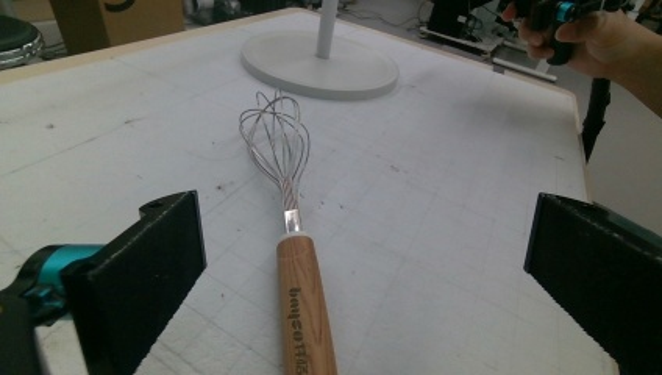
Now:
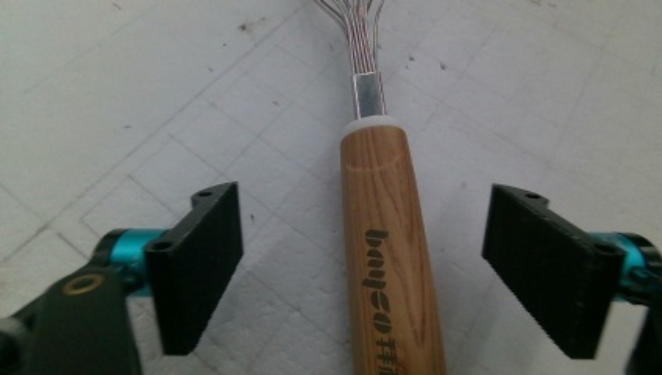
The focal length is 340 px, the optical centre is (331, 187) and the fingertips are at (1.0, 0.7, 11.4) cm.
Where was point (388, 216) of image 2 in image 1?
[301, 280]
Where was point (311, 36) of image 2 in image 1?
[261, 192]
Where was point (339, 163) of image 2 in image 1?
[277, 262]
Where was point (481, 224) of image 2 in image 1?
[365, 293]
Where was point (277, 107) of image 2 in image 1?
[239, 232]
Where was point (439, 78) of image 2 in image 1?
[339, 213]
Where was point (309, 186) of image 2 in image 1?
[258, 276]
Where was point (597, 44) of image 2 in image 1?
[432, 192]
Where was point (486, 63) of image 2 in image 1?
[367, 204]
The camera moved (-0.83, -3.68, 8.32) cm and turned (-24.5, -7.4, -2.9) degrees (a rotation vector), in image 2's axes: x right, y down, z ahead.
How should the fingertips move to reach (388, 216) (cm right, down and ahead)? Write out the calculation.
Same point in image 1: (301, 280)
Lens distortion: small
With the camera's turn undone = (301, 280) rotated by (24.5, 7.4, 2.9) degrees = (345, 131)
Shift in y = 131 - 216 = -85 px
Pixels from centre = 131 - 187 = -56 px
Depth = (focal length × move down - pixels from centre × move ahead) / shift = (340 × (-3.68) - (-56) × 8.32) / (-85) = (-1251.2 - (-465.92)) / (-85) = -785.28 / (-85) = 9.2 cm
Right of the camera = (x - centre x) × depth / focal length = (388 - 331) × 9.2 / 340 = 1.5 cm
Down from the camera = (y - centre y) × depth / focal length = (216 - 187) × 9.2 / 340 = 0.8 cm
From the fingertips = (right, down, depth) - fingertips = (1.5, 0.8, 9.2) - (1.0, 0.7, 11.4) = (0.5, 0.1, -2.2) cm
Is that point where the fingertips would close? yes
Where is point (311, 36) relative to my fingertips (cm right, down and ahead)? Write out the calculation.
Same point in image 1: (261, 192)
Lens distortion: small
With the camera's turn undone = (261, 192) rotated by (24.5, 7.4, 2.9) degrees = (306, 36)
Shift in x = 306 - 311 = -5 px, too small to triangulate
Depth by eye ≈ 15.1 cm
Right of the camera = (x - centre x) × depth / focal length = (311 - 331) × 15.1 / 340 = -0.9 cm
Down from the camera = (y - centre y) × depth / focal length = (36 - 187) × 15.1 / 340 = -6.7 cm
From the fingertips = (right, down, depth) - fingertips = (-0.9, -6.7, 15.1) - (1.0, 0.7, 11.4) = (-1.9, -7.4, 3.7) cm
Is that point where the fingertips would close? no
